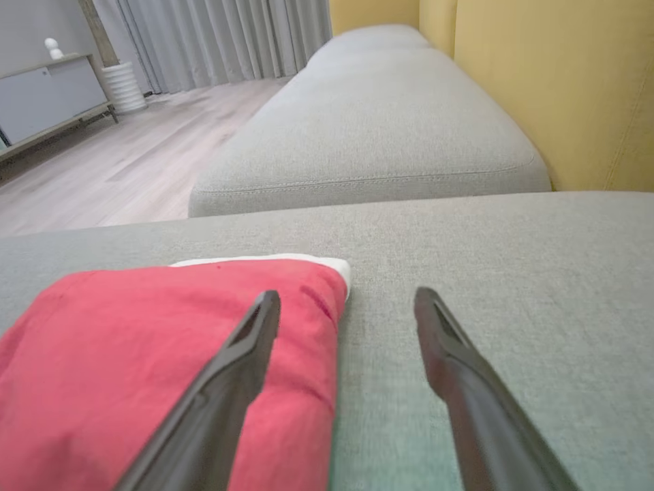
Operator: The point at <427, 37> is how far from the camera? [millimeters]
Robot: 1755 mm.
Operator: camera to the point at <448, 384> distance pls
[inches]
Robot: 3.0 in.
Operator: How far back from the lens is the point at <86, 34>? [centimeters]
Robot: 287.4 cm.
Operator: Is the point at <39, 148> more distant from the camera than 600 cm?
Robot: No.
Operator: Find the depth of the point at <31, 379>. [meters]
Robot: 0.125 m.
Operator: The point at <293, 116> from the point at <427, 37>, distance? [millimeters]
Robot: 1487 mm.
